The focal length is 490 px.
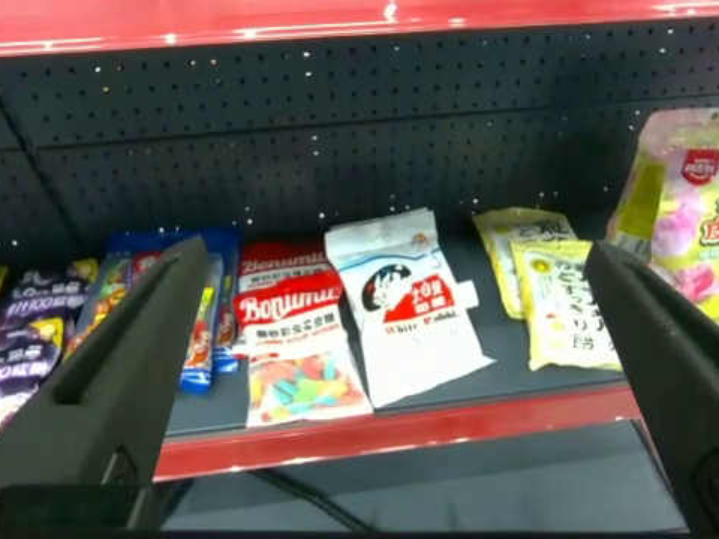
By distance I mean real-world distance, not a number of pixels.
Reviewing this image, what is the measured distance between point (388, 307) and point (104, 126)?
0.39m

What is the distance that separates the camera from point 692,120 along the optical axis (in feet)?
1.77

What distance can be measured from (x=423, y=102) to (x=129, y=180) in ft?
1.23

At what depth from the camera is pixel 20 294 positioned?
2.041 feet

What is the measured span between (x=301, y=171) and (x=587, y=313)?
1.272 feet

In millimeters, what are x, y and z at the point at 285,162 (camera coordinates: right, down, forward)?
(-93, -135, 628)

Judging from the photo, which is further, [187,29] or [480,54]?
[480,54]

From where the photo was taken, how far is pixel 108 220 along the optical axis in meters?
0.65

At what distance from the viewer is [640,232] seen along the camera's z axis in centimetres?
60.5

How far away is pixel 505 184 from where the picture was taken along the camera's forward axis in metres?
0.69

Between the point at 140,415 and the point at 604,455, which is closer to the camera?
the point at 140,415

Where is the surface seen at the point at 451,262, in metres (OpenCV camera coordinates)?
(0.123, -0.008, 0.655)

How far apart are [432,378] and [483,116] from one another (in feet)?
1.08

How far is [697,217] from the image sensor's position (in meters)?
0.51

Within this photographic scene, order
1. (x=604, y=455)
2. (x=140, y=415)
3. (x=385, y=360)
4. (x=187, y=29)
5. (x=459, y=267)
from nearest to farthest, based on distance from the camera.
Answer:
(x=140, y=415) → (x=187, y=29) → (x=385, y=360) → (x=459, y=267) → (x=604, y=455)

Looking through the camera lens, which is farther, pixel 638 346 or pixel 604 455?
pixel 604 455

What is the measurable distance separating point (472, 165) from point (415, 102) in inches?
4.92

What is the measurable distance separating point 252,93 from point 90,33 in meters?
0.37

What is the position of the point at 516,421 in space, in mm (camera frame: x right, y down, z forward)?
(170, 165, 528)

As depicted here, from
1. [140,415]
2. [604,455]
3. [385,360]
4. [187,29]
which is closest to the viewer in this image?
[140,415]

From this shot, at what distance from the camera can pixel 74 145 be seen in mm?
582

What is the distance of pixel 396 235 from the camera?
2.026 feet

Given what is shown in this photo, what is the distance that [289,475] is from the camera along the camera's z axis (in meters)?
0.85
